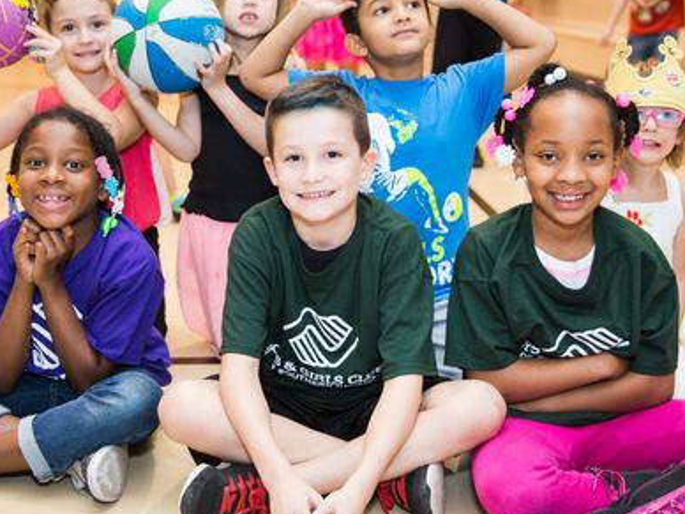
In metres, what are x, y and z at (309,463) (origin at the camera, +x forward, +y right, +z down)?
(1.87, -0.06, 0.37)

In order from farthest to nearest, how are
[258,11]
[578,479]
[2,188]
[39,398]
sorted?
[2,188], [258,11], [39,398], [578,479]

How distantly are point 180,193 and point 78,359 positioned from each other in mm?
2594

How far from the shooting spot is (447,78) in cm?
243

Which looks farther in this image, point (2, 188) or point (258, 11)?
point (2, 188)

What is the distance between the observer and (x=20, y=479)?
2044mm

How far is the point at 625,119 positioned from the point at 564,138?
8.3 inches

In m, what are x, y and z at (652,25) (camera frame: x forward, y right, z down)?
(6.54, 1.94, -1.45)

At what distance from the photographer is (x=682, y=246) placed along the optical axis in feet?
7.96

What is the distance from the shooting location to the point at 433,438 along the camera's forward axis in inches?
74.6

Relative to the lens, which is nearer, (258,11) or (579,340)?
(579,340)

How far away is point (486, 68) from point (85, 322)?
1075 millimetres

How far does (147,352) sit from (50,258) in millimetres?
321

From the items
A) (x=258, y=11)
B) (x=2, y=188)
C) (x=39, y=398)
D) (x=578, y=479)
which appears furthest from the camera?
(x=2, y=188)

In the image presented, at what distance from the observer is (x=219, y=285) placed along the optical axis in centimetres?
269

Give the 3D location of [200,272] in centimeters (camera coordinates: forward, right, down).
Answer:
(272, -37, 4)

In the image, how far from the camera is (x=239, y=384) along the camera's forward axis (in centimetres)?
187

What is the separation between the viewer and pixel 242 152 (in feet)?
8.75

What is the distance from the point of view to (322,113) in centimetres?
190

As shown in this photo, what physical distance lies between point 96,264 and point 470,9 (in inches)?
38.8

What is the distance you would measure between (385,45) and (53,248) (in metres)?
0.87

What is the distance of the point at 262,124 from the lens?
2.52m
